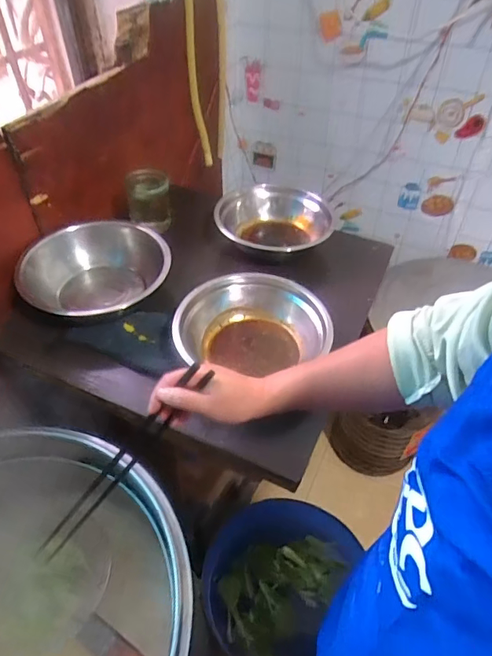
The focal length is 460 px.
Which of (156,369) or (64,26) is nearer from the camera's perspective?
(156,369)

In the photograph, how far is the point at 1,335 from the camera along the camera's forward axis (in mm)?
786

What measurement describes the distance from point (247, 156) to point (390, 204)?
1.599 feet

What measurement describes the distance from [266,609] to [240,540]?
157 millimetres

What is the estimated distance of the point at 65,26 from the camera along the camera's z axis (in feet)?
3.369

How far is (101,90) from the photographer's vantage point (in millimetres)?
873

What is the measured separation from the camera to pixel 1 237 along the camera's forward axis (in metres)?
0.753

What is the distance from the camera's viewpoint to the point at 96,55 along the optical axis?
1031 millimetres

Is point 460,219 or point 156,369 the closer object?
point 156,369

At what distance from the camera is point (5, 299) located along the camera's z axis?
0.820 m

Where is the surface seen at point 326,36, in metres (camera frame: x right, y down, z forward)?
(0.208, -0.752, 1.177)

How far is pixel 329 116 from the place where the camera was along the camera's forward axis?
1345 millimetres

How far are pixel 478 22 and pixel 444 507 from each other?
1.096 m

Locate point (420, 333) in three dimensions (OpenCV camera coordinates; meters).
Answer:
(0.167, 0.005, 0.437)

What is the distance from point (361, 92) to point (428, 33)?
24.3 centimetres

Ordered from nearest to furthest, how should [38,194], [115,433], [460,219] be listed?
1. [38,194]
2. [115,433]
3. [460,219]

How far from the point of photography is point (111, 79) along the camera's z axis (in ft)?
2.836

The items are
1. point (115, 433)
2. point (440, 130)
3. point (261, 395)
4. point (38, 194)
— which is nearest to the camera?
point (261, 395)

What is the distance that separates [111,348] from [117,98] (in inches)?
20.48

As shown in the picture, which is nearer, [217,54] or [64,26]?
[64,26]

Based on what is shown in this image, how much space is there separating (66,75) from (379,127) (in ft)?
2.688

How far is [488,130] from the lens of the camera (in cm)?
114.7

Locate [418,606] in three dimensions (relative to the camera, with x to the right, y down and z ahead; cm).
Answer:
(8.4, 13.5, 22.1)
